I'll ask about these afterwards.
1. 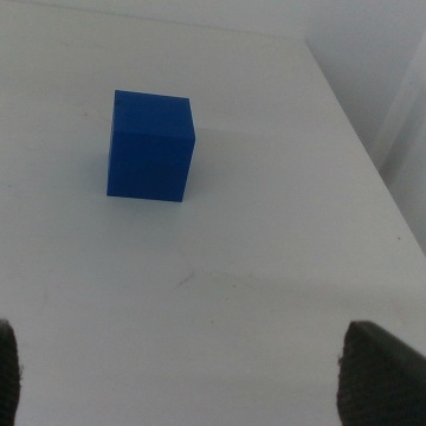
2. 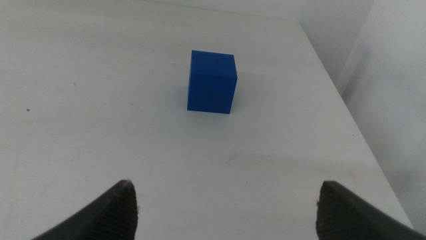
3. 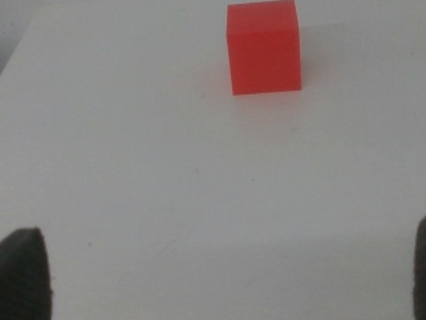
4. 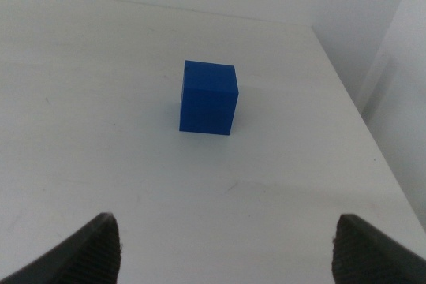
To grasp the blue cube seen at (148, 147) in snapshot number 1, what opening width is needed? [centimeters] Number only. 5.2
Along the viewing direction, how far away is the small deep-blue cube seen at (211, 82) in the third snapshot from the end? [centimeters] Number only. 33.2
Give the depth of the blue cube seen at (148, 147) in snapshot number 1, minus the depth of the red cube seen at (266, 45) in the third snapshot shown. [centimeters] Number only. -9.3
